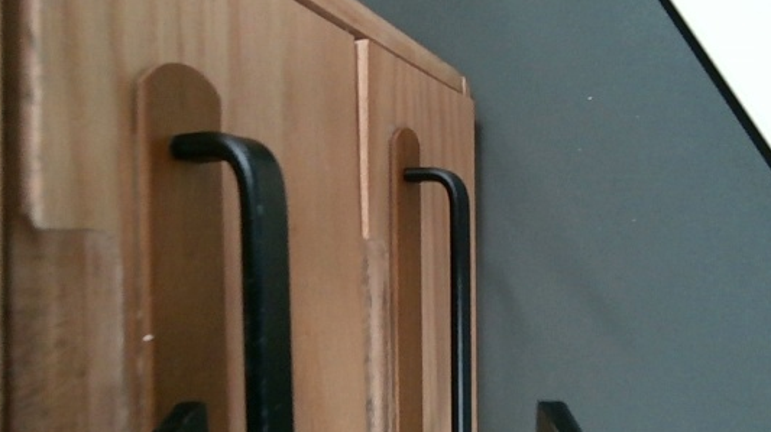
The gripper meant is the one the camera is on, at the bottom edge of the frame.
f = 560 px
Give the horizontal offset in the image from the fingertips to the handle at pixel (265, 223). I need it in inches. left: 1.1 in
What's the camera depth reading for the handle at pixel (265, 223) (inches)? 5.9 in
